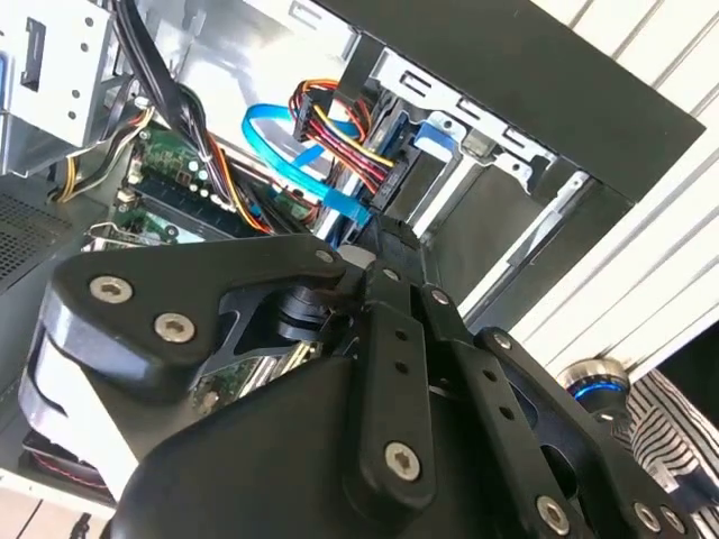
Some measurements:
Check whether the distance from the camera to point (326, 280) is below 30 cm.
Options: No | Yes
Yes

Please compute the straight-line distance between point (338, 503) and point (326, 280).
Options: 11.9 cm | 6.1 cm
6.1 cm

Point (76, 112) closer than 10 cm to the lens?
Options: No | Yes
No

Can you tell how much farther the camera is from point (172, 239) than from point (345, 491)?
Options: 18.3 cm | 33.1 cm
33.1 cm

